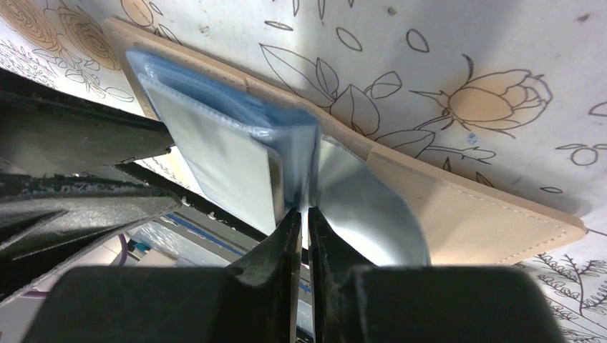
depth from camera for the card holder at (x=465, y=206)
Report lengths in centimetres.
9.5

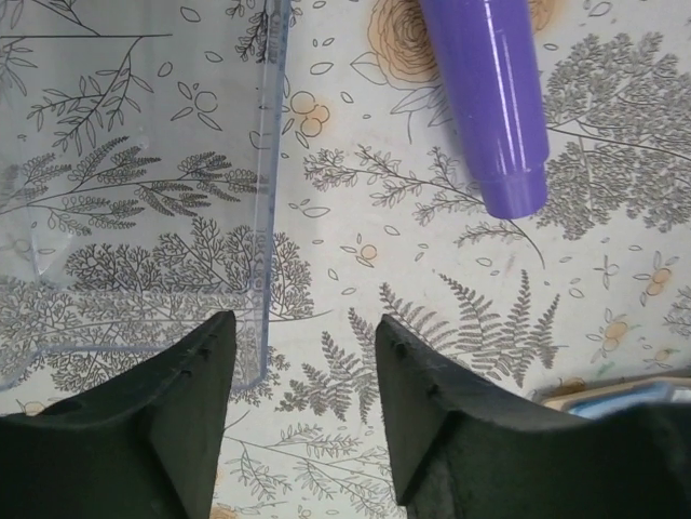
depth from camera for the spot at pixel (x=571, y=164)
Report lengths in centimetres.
21.7

